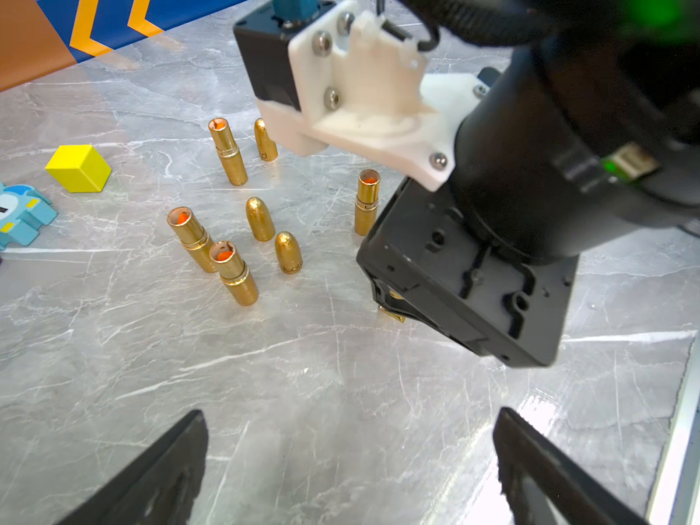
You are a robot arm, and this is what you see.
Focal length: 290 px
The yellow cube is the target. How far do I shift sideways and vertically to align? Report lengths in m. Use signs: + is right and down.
(-0.243, -0.037)
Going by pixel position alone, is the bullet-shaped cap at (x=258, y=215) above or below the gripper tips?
above
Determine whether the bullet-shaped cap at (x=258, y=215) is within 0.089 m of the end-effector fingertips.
no
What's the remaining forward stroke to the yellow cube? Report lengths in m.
0.204
